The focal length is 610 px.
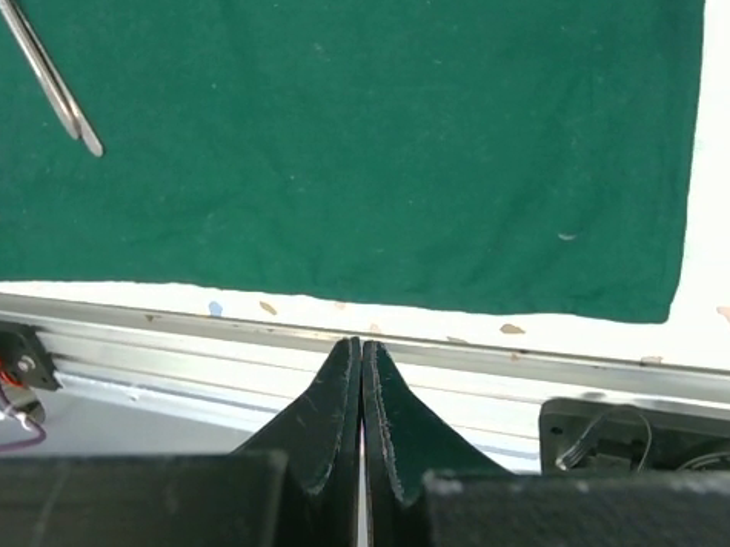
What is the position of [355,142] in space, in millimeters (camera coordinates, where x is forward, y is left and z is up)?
(275, 4, 60)

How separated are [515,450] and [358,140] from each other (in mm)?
207

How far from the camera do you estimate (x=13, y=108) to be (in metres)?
0.349

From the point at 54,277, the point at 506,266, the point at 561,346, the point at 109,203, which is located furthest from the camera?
the point at 54,277

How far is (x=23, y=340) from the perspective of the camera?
19.51 inches

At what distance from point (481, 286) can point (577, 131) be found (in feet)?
0.287

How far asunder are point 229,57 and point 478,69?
0.114 meters

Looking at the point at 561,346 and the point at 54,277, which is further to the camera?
the point at 54,277

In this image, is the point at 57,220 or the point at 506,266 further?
the point at 57,220

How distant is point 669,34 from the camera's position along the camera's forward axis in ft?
0.661

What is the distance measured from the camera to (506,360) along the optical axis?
0.322 metres

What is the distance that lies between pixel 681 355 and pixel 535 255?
8.6 centimetres

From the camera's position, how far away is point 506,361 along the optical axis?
1.059 ft

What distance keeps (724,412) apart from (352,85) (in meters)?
0.232

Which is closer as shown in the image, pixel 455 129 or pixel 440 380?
pixel 455 129

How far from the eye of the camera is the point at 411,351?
345 millimetres

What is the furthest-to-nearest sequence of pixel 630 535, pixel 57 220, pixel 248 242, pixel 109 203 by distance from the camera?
pixel 57 220
pixel 109 203
pixel 248 242
pixel 630 535

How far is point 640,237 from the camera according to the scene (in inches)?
9.61

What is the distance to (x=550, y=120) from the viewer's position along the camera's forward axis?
0.234 metres

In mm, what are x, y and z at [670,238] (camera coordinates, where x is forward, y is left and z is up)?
(239, -122, 14)

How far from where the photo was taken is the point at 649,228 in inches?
9.48

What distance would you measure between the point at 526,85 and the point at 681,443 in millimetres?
195

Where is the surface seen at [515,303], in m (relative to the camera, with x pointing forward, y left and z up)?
(0.285, -0.071, -0.014)
